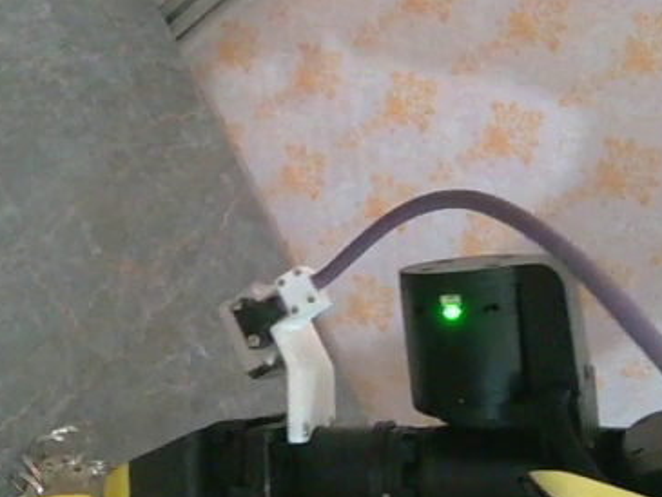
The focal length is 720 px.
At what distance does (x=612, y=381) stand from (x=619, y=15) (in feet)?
0.95

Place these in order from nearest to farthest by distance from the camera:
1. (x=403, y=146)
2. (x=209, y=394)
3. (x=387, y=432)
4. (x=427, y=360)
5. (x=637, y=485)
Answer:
1. (x=637, y=485)
2. (x=427, y=360)
3. (x=387, y=432)
4. (x=209, y=394)
5. (x=403, y=146)

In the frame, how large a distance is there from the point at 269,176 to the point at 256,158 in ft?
0.07

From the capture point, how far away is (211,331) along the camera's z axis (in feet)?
1.68

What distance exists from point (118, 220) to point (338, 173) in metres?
0.25

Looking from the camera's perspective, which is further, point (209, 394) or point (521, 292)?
point (209, 394)

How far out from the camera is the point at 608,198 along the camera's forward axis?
1.885ft

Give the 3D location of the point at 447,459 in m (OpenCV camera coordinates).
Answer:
(0.046, 0.084, 0.287)

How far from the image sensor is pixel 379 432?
1.018 ft

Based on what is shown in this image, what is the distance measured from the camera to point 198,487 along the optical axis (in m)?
0.29

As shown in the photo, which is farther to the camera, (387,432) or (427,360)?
(387,432)

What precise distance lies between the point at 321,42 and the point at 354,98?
6.2 cm

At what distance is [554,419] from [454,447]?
0.144ft

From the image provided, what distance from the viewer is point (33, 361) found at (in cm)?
37.7

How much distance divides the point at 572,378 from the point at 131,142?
0.39 metres

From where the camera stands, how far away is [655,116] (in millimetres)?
553

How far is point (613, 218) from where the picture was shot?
574mm

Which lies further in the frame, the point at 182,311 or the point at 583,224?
the point at 583,224

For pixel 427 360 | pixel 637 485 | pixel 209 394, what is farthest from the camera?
pixel 209 394

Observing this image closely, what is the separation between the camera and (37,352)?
1.248 feet

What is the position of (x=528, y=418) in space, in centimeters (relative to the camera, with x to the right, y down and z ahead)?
(7.3, 6.3, 26.9)

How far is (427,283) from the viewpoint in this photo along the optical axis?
28.0 cm

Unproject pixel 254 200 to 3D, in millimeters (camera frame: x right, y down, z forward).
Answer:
(-70, -44, 650)
